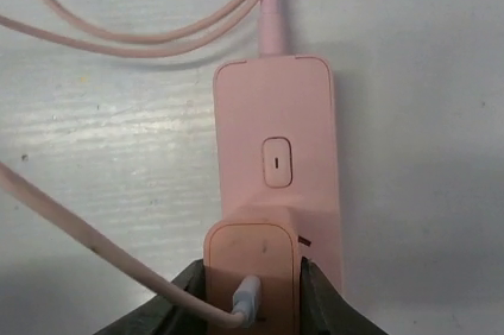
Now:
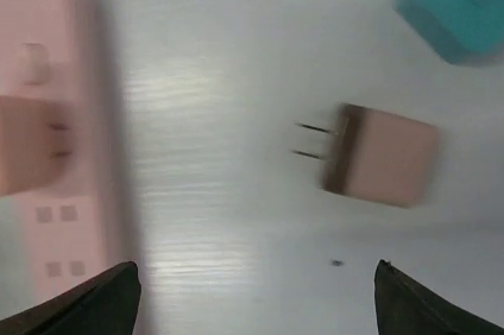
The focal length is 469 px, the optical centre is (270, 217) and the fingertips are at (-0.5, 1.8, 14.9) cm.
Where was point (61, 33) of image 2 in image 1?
[315, 126]
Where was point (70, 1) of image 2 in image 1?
[329, 86]
